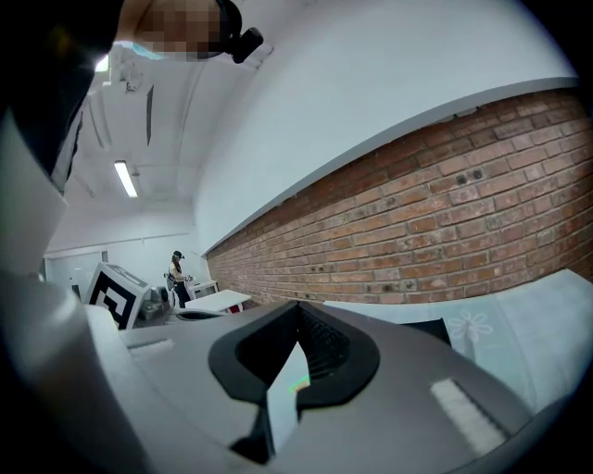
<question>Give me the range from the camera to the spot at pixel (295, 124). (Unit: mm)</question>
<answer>About 604 mm</answer>
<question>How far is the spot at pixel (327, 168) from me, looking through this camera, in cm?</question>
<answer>About 56.2 cm</answer>
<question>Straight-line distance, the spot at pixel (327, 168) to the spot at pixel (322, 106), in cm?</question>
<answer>About 29.0 cm</answer>
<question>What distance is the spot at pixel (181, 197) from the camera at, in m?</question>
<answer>About 3.318 m</answer>
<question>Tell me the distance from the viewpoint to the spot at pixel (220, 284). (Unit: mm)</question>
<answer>About 2562 mm</answer>
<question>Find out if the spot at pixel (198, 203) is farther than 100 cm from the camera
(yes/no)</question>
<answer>Yes</answer>
